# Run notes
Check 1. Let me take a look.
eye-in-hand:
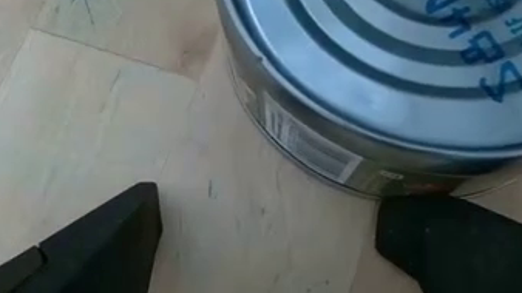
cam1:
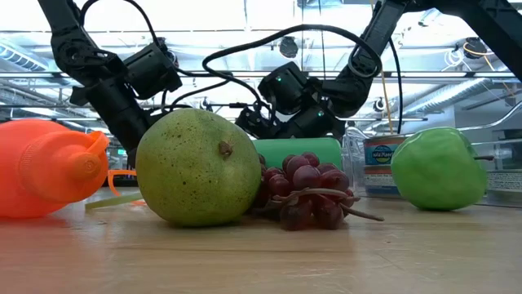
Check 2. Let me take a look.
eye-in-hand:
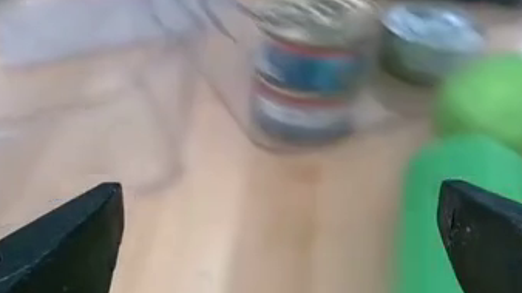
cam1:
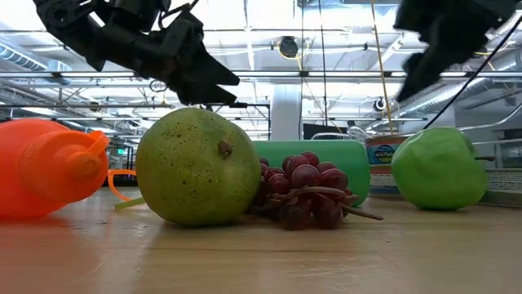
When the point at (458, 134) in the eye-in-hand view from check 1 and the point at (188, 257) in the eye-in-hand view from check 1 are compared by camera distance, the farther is the point at (188, 257) in the eye-in-hand view from check 1.
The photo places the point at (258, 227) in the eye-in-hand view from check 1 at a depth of 10.8cm.
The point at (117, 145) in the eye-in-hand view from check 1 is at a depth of 11.4cm.
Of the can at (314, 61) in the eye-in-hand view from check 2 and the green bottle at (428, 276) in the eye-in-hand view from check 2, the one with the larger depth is the can.
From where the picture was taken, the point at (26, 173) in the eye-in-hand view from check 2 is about 32.6cm away.
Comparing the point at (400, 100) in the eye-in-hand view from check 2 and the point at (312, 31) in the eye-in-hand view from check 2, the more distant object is the point at (400, 100) in the eye-in-hand view from check 2.
